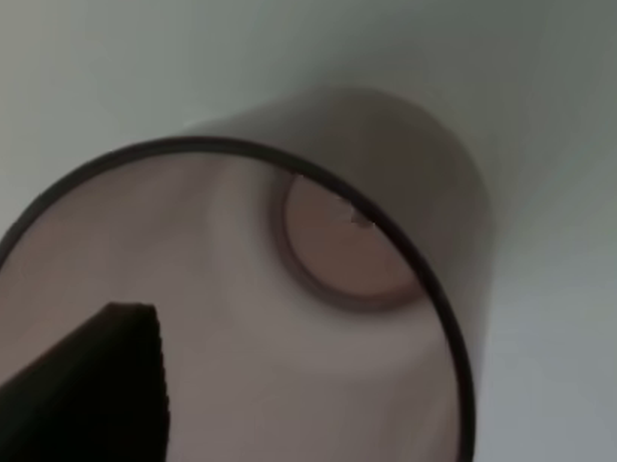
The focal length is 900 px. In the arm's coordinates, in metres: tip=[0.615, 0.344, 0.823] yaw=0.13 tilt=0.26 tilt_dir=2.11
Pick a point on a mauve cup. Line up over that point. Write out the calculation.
Mauve cup: at (305, 238)
Where the gripper would land: (455, 330)
Error right in the image: about -0.045 m
Error up in the image: about -0.017 m, ignoring height (the point only appears above the landing spot because of the viewpoint)
Image right, in the arm's axes = (cos(yaw), sin(yaw)) = (cos(0.13), sin(0.13)) = (0.992, 0.130)
Image up, in the arm's axes = (-sin(yaw), cos(yaw)) = (-0.130, 0.992)
Move = error right * image right + error up * image up = -0.045 * (0.992, 0.130) + (-0.017) * (-0.130, 0.992) = (-0.042, -0.023) m
Target = tip + move = (0.615, 0.344) + (-0.042, -0.023) = (0.573, 0.321) m
Length of the move = sqrt((-0.042)^2 + (-0.023)^2) = 0.048 m
Lined up to begin with (within 0.02 m)? 0.048 >= 0.02, so no
